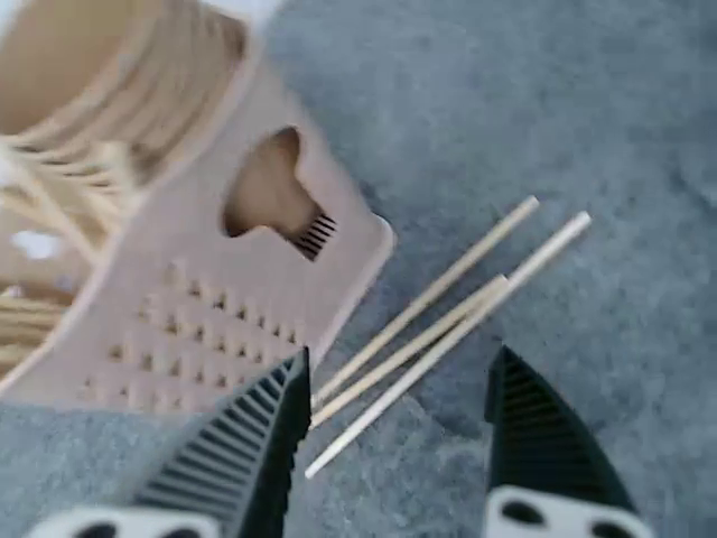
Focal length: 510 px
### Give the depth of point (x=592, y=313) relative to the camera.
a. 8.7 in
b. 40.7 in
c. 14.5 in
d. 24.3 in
a. 8.7 in

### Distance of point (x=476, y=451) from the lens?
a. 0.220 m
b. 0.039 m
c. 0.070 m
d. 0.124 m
a. 0.220 m

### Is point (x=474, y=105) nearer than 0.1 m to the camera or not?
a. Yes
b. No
b. No

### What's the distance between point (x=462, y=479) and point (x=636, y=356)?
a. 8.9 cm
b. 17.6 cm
a. 8.9 cm

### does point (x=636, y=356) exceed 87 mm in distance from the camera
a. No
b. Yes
b. Yes

